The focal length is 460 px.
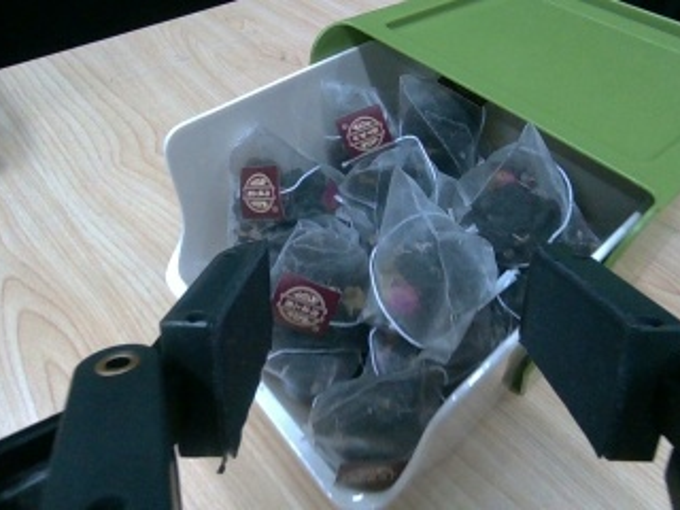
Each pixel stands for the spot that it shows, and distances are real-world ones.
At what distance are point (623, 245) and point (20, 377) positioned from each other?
0.261m

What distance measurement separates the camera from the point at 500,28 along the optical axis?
0.656 feet

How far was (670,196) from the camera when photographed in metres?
0.123

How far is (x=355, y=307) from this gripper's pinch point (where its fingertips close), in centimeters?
4.8

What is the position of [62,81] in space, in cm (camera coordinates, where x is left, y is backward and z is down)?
(23.8, -40.1, -14.9)

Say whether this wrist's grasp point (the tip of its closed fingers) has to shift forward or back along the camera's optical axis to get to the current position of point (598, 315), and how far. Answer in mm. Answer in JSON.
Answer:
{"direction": "back", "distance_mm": 38}

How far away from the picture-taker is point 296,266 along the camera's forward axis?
0.157 m

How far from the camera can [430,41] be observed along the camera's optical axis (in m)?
0.189

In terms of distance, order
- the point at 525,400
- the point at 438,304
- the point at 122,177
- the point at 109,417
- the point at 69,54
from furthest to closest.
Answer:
the point at 69,54 → the point at 122,177 → the point at 525,400 → the point at 438,304 → the point at 109,417

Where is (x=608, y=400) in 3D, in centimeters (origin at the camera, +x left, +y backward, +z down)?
(-4.2, -7.1, 2.3)

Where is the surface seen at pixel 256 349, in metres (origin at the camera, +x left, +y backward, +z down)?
(0.016, -0.089, 0.018)

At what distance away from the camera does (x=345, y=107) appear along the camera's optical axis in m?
0.198

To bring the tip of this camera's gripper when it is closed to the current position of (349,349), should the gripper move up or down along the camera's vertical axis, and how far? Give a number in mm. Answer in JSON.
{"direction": "down", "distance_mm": 27}

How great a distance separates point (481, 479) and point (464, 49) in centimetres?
18.0

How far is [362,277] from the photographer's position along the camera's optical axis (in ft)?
0.520

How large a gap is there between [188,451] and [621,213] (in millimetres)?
139

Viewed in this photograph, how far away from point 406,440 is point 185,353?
88 millimetres

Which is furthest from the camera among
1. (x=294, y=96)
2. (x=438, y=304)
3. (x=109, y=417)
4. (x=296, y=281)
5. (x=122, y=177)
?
(x=122, y=177)

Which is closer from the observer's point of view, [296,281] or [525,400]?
[296,281]

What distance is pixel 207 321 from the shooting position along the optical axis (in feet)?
0.229

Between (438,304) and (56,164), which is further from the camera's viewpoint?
(56,164)

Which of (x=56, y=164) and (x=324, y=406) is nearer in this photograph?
(x=324, y=406)

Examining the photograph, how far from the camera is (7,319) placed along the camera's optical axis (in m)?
0.247

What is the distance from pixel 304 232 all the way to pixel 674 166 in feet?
0.385

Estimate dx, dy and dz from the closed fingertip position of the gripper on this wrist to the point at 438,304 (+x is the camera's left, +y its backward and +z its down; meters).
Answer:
(-0.016, -0.017, 0.008)

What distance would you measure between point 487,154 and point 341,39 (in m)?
0.080

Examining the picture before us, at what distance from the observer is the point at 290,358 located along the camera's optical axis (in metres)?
0.160
